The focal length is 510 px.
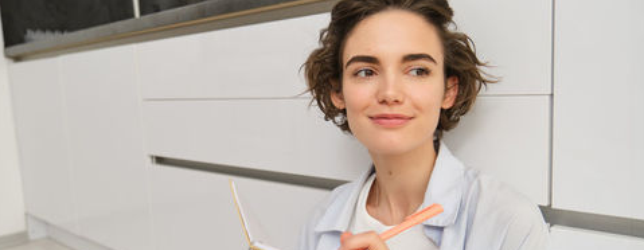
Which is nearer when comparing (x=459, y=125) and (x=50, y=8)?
(x=459, y=125)

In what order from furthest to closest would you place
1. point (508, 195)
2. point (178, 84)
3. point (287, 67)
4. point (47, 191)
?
1. point (47, 191)
2. point (178, 84)
3. point (287, 67)
4. point (508, 195)

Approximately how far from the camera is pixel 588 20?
2.29 ft

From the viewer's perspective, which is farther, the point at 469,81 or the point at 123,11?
the point at 123,11

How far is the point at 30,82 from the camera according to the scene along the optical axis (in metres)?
2.10

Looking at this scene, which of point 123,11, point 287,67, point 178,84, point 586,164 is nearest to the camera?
point 586,164

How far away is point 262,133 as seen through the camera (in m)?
1.17

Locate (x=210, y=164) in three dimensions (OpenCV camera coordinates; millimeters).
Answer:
(-312, 111, 1413)

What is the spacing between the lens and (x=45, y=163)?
2.11 m

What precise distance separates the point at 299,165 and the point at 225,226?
12.9 inches

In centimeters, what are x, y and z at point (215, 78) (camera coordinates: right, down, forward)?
(-27, -12, 127)

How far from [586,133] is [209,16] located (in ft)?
2.88

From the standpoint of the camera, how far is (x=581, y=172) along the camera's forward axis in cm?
73

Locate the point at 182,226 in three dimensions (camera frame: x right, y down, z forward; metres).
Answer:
(-0.40, 0.29, 1.45)

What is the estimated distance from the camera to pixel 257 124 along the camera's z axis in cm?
118

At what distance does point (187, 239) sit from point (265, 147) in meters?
0.46

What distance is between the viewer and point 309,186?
1.14m

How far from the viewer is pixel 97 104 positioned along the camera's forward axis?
1.72 meters

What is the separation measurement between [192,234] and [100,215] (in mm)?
586

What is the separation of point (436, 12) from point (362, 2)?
0.33ft

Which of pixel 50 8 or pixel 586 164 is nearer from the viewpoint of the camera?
pixel 586 164

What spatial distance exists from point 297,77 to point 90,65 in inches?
38.6

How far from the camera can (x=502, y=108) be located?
2.60 ft
